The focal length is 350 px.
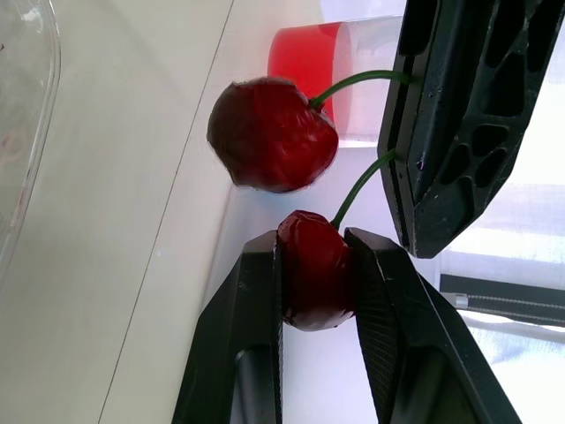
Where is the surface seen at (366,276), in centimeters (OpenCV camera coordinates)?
(1.9, 1.4, 7.8)

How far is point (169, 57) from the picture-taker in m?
0.28

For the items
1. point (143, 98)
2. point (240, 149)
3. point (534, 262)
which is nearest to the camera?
point (240, 149)

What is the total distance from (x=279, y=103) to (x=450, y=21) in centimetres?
3.9

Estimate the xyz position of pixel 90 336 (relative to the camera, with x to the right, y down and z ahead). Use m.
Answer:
(-0.132, 0.083, 0.232)

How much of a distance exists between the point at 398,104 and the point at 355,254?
0.04 metres

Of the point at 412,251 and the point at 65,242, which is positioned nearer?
the point at 412,251

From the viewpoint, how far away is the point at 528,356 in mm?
687

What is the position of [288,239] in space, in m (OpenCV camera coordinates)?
(0.001, 0.007, 0.088)

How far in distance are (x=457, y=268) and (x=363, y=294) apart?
2.425 feet

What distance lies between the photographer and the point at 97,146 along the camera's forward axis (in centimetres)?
22.5

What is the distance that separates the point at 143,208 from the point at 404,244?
0.23 m

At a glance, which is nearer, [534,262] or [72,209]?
[72,209]

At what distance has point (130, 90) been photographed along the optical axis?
9.75 inches

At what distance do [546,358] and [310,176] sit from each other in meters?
0.83

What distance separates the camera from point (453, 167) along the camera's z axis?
76mm

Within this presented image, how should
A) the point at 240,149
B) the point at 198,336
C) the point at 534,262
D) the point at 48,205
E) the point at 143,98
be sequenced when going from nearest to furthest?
the point at 198,336, the point at 240,149, the point at 48,205, the point at 143,98, the point at 534,262

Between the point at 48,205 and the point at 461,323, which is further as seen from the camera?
the point at 48,205

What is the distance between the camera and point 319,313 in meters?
0.09

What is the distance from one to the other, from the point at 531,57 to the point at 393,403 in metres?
0.07

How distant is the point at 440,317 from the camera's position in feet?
0.20

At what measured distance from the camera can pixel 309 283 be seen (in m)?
0.08

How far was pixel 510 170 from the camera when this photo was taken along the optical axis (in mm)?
75
